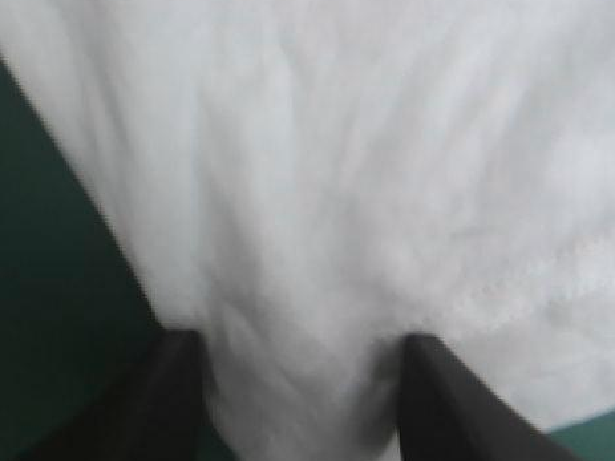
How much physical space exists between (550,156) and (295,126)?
4.2 cm

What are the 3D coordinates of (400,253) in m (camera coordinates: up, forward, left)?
(-0.004, 0.113, -0.016)

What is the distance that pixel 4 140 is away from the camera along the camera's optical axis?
107mm

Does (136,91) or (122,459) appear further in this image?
(136,91)

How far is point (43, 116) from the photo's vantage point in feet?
0.351

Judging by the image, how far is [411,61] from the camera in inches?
4.17

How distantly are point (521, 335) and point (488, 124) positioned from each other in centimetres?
3.8

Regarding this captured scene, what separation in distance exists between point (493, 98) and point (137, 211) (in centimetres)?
6.2

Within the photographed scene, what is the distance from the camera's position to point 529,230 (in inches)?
4.49

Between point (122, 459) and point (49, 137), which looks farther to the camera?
point (49, 137)

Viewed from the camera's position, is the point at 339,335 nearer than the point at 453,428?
No

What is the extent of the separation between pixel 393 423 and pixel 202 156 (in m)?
0.062

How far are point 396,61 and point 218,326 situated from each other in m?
0.056

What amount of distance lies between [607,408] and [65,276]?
101mm

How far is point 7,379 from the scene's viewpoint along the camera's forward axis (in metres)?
0.123

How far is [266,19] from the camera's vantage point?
10.3cm

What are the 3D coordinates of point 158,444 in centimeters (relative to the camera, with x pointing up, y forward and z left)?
(-2.9, 9.2, 2.1)

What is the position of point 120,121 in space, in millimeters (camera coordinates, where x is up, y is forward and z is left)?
(18, 105, 30)

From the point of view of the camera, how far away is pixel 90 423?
0.086 metres

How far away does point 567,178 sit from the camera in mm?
111

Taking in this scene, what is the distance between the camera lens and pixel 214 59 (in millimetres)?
103
